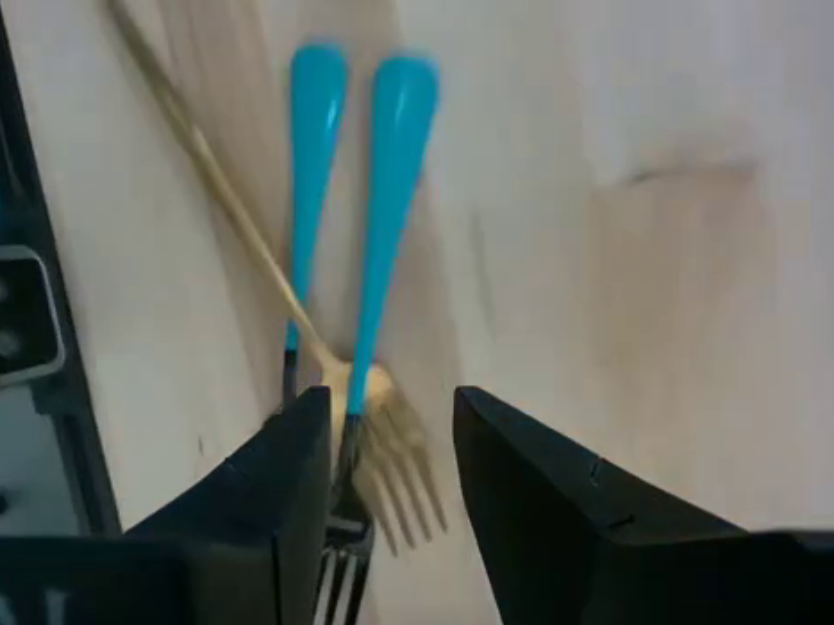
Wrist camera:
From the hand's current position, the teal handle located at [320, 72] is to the left.
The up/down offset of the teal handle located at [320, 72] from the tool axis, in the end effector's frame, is 0.064 m up.
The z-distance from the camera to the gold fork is 0.191 m.
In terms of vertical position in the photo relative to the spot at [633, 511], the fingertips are further up.
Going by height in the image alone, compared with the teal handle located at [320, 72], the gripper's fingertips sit lower.
